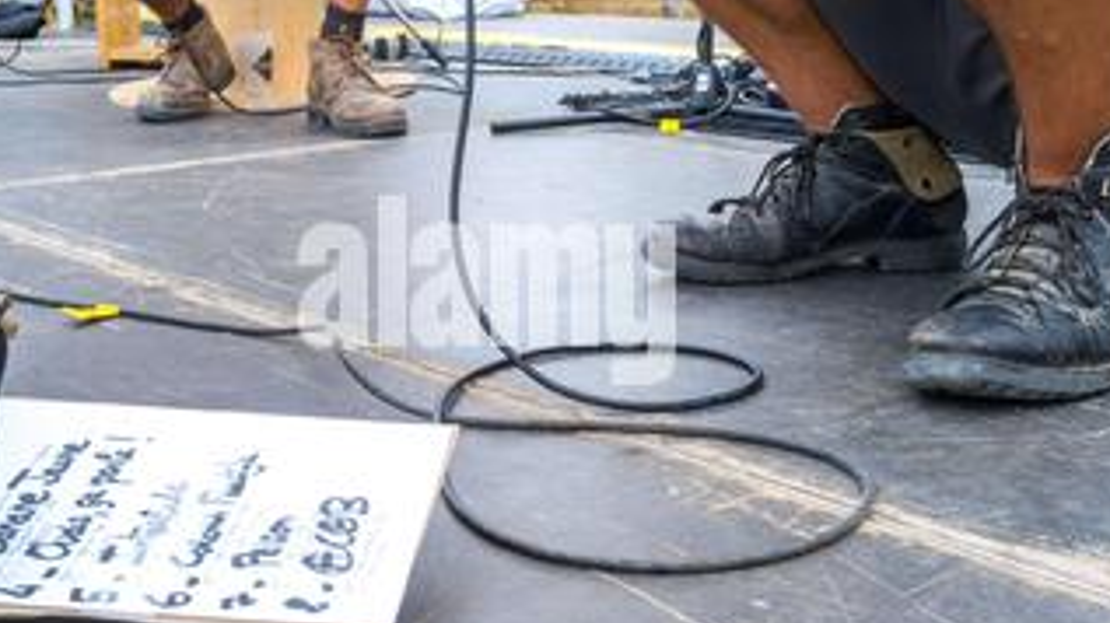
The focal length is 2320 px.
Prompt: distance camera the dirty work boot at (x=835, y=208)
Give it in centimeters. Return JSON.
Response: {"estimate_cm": 168}

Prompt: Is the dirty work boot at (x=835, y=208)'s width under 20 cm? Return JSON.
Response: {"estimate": true}

